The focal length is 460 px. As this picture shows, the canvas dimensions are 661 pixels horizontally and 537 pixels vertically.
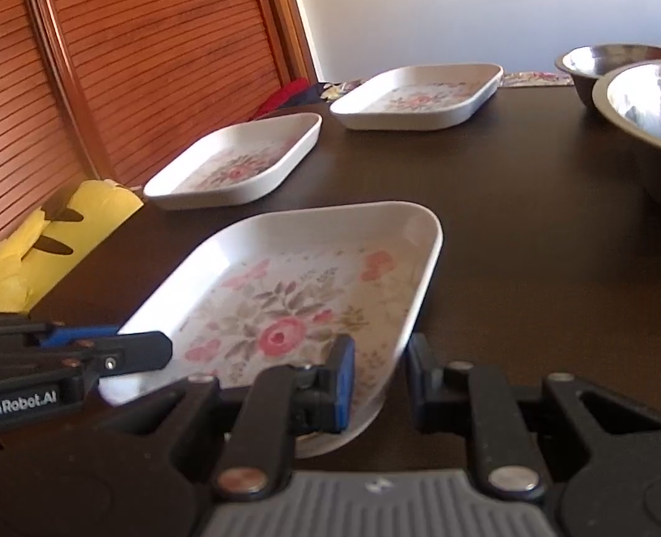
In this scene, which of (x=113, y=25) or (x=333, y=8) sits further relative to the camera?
(x=333, y=8)

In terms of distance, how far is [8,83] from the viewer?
65.9 centimetres

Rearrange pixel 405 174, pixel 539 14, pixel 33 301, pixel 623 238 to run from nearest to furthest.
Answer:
pixel 623 238 → pixel 405 174 → pixel 33 301 → pixel 539 14

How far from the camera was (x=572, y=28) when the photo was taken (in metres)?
1.60

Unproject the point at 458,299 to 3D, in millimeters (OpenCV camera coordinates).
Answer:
(57, 14, 201)

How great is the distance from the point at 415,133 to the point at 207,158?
0.710 ft

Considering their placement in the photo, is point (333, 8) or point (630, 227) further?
point (333, 8)

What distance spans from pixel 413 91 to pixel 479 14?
172.0 centimetres

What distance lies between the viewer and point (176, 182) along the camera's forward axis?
42.1cm

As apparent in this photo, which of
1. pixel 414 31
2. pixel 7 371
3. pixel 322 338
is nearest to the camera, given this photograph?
pixel 7 371

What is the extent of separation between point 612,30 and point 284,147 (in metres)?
1.88

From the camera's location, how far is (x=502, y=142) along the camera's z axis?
1.028 ft

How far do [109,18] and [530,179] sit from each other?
92.7 cm

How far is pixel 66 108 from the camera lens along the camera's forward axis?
0.77 m

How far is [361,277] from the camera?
19.0cm

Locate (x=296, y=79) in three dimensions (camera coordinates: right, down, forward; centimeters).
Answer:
(-11.3, -58.0, 133.8)

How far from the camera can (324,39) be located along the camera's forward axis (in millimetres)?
2212

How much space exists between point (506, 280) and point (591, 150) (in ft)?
0.48

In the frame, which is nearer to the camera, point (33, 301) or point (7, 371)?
point (7, 371)

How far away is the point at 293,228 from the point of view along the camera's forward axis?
225 mm

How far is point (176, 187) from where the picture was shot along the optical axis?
16.40 inches

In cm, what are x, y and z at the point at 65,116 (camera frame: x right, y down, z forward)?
(-54.2, -29.0, 77.6)

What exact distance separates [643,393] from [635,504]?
11.3cm
